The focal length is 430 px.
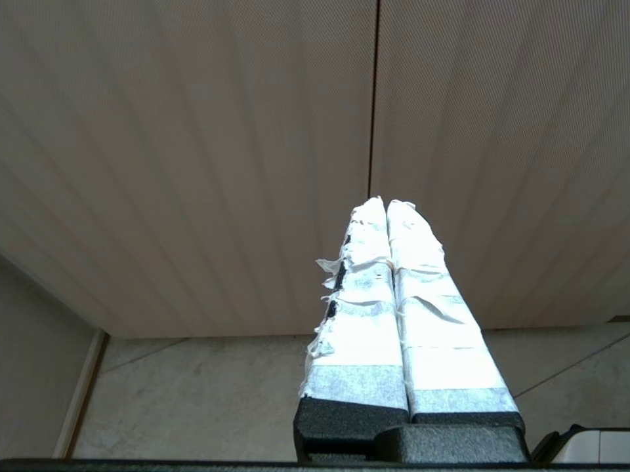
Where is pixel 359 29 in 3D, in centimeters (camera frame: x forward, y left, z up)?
(27.8, -3.0, 13.5)

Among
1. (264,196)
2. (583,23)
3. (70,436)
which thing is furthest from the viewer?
(70,436)

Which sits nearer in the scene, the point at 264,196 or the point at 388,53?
the point at 388,53

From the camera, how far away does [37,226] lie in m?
0.476

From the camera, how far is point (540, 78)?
11.91 inches

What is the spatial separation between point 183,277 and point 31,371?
274mm

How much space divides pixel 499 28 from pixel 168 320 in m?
0.591

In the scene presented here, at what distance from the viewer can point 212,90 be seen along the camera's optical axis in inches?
12.66

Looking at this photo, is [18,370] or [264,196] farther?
[18,370]

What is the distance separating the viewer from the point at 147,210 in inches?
17.44

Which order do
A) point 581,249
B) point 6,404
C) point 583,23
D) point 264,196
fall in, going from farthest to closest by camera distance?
point 6,404
point 581,249
point 264,196
point 583,23

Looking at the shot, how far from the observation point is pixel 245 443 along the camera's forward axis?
67.5 cm

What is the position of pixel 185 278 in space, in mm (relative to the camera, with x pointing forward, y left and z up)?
(562, 164, -55)

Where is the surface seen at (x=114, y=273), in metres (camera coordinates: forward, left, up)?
(0.554, 0.249, -0.047)

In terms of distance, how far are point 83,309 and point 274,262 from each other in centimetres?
32.4

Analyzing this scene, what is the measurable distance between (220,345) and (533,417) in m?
0.546

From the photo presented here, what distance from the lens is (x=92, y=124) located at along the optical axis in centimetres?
35.3

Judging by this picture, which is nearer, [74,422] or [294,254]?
[294,254]

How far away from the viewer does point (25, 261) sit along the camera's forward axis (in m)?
0.543

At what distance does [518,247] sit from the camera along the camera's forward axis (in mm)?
492

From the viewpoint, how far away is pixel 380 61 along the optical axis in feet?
0.972

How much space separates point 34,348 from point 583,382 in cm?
85.9

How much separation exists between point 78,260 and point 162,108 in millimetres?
286
